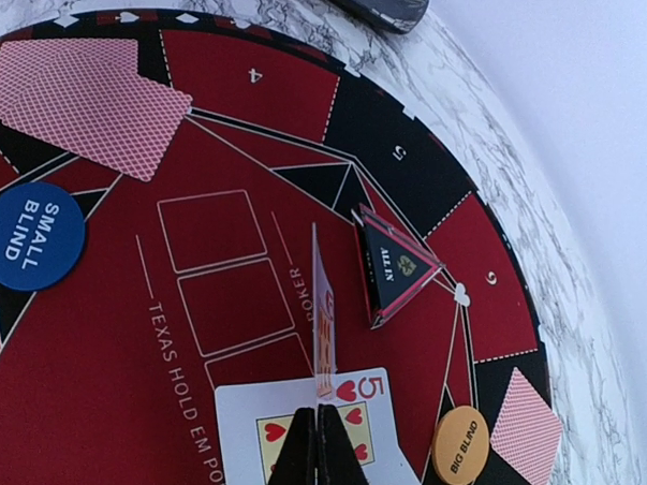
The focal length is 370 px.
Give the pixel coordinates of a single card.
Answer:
(323, 292)

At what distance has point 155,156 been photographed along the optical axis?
0.164 m

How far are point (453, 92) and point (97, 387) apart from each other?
0.401 metres

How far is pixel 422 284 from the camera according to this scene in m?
0.207

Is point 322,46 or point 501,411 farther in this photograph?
point 322,46

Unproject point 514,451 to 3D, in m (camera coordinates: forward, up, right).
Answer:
(0.205, -0.144, 0.132)

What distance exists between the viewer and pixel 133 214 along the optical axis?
0.149 meters

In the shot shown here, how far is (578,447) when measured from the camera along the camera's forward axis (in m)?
0.251

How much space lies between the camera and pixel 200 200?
0.168 m

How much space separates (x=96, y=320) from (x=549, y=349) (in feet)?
1.081

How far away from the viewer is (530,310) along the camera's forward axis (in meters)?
0.274

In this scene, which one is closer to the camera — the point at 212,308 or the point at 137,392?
the point at 137,392

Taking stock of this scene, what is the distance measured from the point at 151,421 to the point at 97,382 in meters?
0.026

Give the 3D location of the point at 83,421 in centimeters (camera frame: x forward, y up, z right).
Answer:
(10.6, -6.7, -8.9)

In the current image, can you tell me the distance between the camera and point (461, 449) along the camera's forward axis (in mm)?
181

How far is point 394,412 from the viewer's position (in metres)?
0.174

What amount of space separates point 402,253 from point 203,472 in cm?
15.4

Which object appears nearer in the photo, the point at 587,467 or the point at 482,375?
the point at 482,375
